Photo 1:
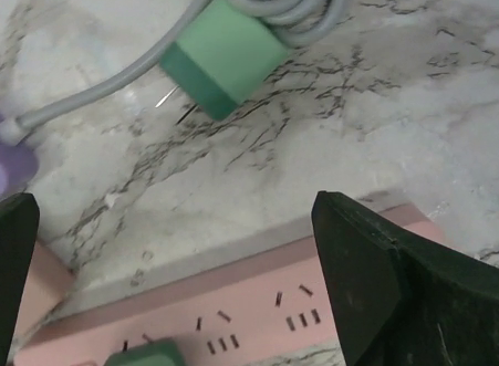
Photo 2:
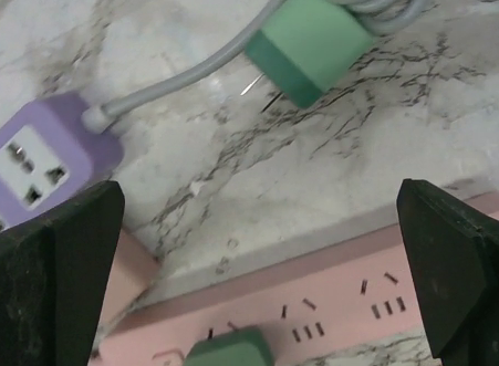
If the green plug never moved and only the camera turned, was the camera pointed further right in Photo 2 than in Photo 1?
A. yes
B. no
B
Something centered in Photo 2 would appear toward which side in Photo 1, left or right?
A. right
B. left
B
